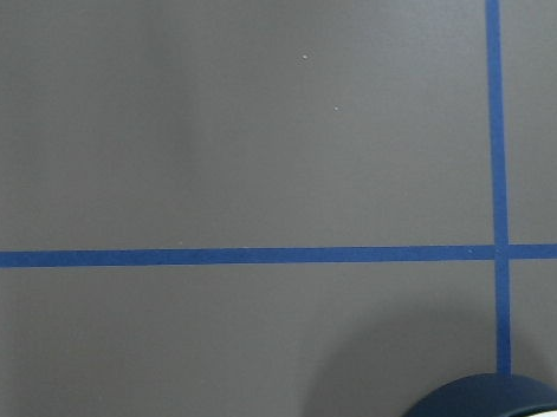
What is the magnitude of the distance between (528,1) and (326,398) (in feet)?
0.996

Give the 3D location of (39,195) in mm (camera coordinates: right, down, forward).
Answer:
(-151, -8, 359)

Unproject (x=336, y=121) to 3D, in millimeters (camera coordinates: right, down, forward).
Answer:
(39, -59, 364)

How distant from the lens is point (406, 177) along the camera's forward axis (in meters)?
0.365

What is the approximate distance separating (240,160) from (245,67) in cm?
6.1

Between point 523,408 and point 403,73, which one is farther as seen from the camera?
point 403,73

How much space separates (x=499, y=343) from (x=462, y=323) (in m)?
0.029

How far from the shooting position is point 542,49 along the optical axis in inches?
14.51

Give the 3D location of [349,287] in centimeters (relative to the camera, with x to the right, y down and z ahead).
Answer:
(4.7, 5.3, 36.2)

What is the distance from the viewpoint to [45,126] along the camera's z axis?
14.18 inches

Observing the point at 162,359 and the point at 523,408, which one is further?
the point at 162,359

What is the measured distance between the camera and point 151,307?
35.9 centimetres

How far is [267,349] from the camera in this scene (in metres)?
0.360

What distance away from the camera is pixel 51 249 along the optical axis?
0.359 meters

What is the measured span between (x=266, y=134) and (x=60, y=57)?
5.53 inches

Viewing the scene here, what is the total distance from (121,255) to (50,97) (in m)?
0.111

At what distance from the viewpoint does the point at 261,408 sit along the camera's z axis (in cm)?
35.9

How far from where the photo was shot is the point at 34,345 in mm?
357

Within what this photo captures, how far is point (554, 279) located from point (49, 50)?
368 millimetres

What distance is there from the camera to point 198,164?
0.362 metres

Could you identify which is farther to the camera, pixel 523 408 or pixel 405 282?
pixel 405 282
